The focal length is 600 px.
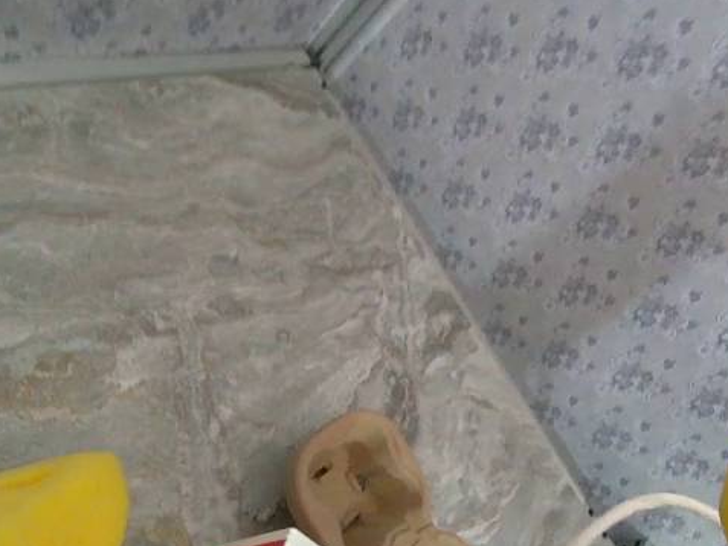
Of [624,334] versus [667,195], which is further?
[624,334]

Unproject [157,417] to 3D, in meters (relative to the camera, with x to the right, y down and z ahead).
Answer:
(-0.144, 0.101, 0.434)

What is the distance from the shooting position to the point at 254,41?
0.681 m

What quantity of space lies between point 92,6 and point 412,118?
14.58 inches

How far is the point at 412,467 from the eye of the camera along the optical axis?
47.2 cm

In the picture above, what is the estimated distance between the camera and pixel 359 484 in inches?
19.06

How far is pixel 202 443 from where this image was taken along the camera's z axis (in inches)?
17.50

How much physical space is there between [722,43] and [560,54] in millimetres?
153

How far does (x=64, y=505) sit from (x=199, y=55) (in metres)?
0.614

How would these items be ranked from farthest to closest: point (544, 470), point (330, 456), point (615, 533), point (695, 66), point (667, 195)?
point (615, 533) > point (544, 470) > point (667, 195) > point (695, 66) > point (330, 456)

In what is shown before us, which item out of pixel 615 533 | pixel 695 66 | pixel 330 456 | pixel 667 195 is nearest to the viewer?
pixel 330 456

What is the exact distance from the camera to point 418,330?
630 millimetres

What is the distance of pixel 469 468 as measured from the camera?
0.587 metres

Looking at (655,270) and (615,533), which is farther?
(615,533)

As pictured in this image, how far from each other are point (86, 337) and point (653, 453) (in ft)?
1.991

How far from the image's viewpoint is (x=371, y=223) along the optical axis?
0.659 m

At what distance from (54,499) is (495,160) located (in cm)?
65.7

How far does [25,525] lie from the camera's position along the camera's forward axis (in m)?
0.075

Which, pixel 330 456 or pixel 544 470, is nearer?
pixel 330 456

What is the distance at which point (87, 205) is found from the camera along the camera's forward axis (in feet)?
1.549

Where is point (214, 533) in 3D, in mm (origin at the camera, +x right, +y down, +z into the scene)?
(-102, 179, 422)

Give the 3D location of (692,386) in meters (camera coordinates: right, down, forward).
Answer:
(0.357, 0.124, 0.623)

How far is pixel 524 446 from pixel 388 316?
214 mm
